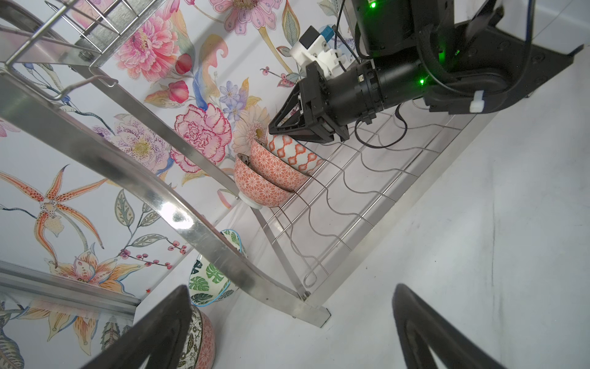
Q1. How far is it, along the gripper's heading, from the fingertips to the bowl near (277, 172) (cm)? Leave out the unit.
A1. 22

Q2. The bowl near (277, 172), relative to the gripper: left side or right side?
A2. left

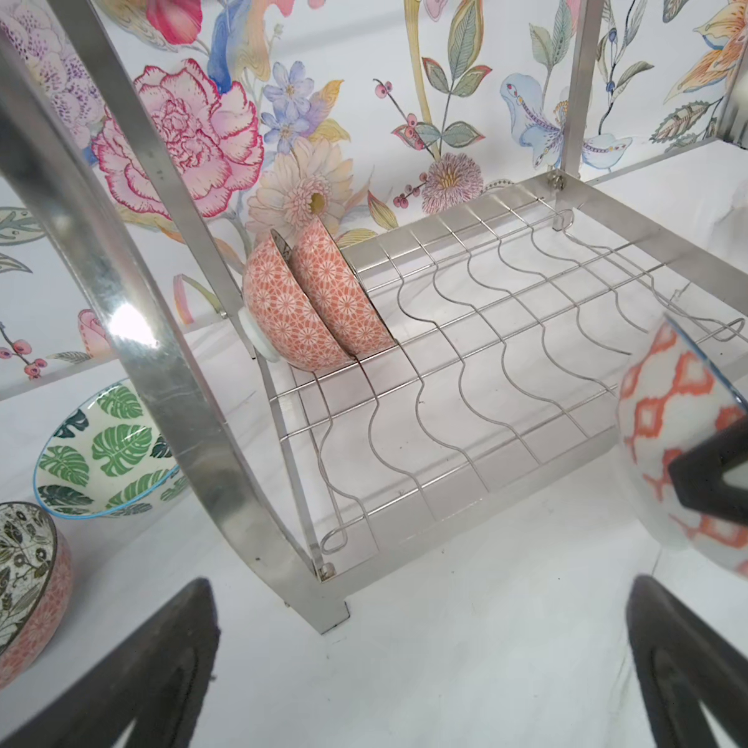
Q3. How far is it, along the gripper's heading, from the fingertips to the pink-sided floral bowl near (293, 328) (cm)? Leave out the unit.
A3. 21

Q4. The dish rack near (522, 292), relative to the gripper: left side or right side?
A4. right

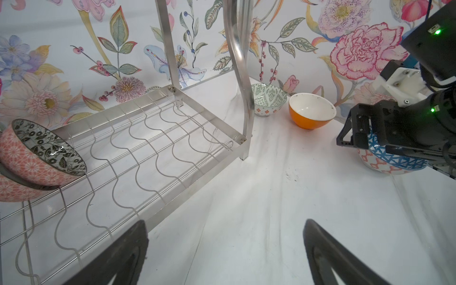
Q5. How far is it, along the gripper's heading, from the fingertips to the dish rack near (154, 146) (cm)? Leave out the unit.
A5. 27

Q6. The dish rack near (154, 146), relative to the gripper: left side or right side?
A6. left

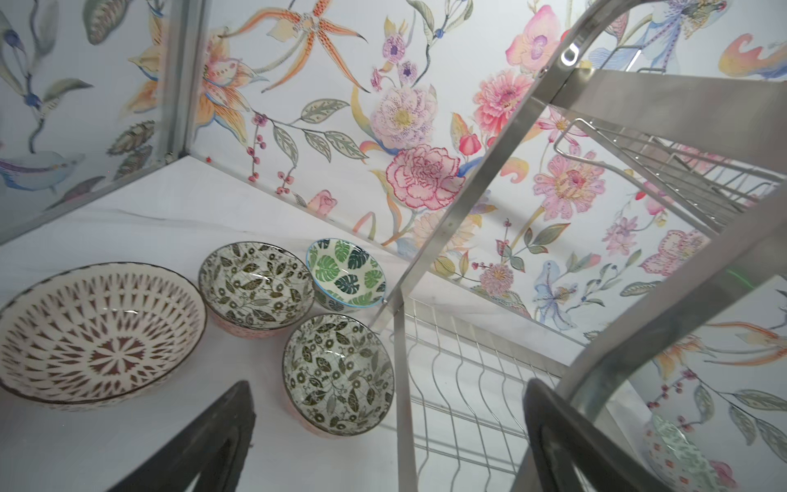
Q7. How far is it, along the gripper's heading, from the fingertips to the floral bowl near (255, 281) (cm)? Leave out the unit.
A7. 22

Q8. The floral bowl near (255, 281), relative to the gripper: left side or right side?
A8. left

